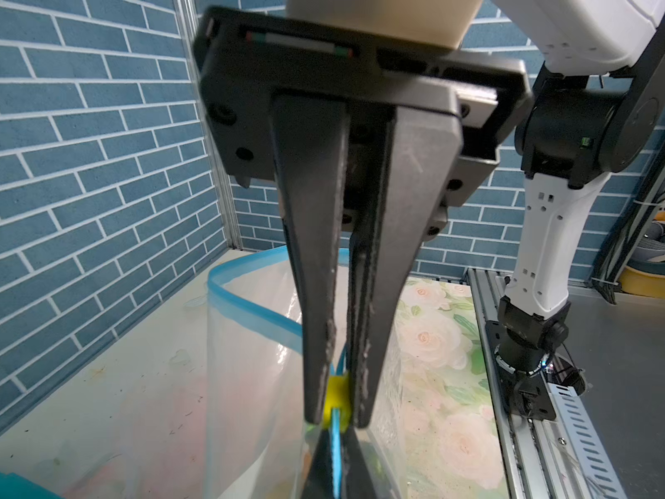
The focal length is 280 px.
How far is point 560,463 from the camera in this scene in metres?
0.353

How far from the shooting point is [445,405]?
0.427 m

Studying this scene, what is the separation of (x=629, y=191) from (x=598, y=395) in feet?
1.394

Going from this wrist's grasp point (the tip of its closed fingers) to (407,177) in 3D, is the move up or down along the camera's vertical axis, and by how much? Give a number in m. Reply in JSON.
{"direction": "up", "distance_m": 0.074}

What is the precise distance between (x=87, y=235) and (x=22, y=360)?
21.2 cm

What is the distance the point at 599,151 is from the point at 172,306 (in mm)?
758

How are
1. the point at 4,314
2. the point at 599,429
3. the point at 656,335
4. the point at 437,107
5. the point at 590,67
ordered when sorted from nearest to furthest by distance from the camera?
1. the point at 437,107
2. the point at 590,67
3. the point at 599,429
4. the point at 4,314
5. the point at 656,335

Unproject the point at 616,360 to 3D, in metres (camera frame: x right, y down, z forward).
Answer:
(0.525, 0.191, 0.494)

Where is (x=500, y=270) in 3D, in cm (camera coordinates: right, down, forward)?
(45.3, 5.5, 74.4)

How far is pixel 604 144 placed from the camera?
0.816 ft

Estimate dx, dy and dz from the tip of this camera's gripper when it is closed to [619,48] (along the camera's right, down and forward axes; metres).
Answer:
(0.207, -0.193, 0.123)

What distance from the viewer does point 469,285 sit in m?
0.703

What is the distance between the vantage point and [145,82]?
2.019 ft

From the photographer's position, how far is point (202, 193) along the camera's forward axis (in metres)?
0.801

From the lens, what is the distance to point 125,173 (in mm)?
589

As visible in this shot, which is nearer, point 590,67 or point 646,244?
point 590,67

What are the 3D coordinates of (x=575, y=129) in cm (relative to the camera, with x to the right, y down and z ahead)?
(22.2, -10.1, 26.2)

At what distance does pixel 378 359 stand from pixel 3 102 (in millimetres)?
625

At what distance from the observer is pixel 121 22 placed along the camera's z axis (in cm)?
56.5

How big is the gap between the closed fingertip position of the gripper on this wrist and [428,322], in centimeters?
54.8

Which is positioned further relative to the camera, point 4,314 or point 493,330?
point 493,330

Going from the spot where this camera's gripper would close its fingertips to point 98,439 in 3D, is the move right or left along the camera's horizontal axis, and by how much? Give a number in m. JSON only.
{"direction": "left", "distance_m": 0.344}

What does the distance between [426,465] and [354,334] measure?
0.393 m

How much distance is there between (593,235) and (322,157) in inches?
33.52

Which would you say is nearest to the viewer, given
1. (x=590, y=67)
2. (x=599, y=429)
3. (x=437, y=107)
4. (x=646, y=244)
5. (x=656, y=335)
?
(x=437, y=107)

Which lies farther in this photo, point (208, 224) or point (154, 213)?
point (208, 224)

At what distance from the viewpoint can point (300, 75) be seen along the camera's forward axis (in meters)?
0.067
